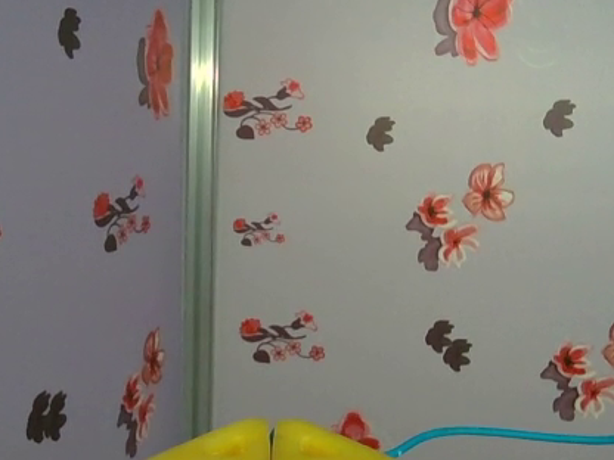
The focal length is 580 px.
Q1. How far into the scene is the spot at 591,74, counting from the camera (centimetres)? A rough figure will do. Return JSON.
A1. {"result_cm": 68}

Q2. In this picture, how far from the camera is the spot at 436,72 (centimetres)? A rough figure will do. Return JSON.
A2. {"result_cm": 70}

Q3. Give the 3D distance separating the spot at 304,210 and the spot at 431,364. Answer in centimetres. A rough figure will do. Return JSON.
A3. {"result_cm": 25}

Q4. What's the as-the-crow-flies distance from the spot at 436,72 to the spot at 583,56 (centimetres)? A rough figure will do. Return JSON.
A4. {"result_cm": 16}

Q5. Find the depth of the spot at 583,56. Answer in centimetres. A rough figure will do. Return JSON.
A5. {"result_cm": 68}

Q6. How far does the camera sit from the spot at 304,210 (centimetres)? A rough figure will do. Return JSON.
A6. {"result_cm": 74}

